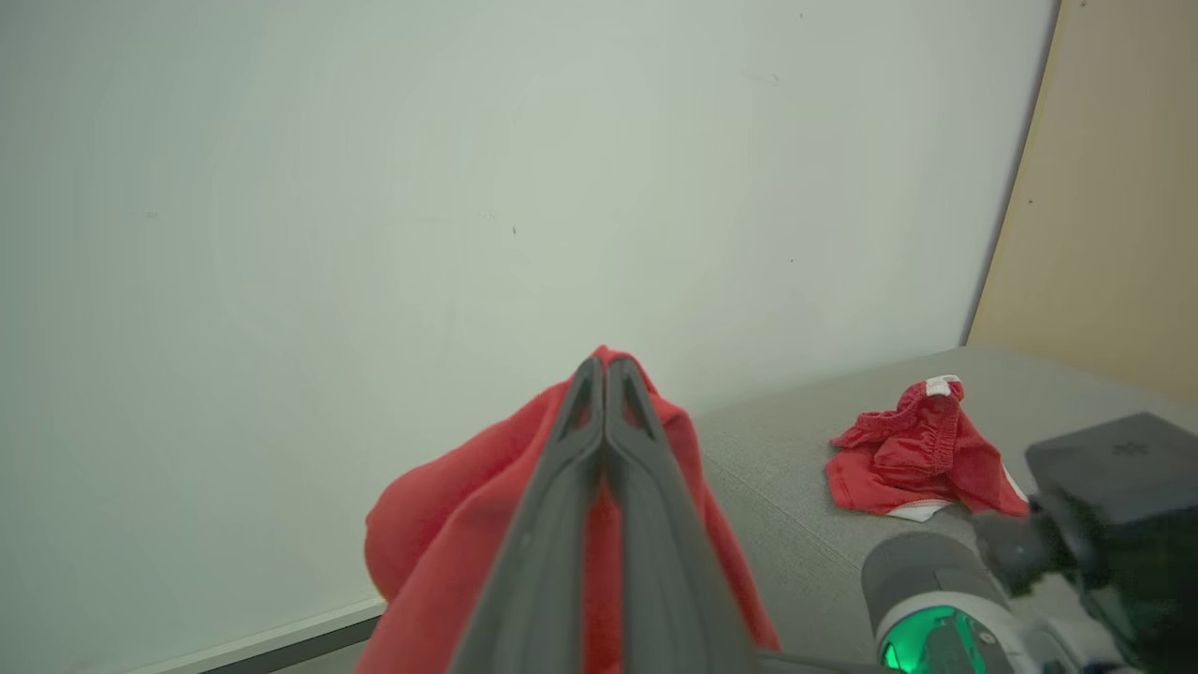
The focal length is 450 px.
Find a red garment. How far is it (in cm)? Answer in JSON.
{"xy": [917, 461], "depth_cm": 46.8}
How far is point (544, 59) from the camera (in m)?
0.543
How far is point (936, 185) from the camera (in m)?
1.039
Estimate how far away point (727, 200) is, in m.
0.751
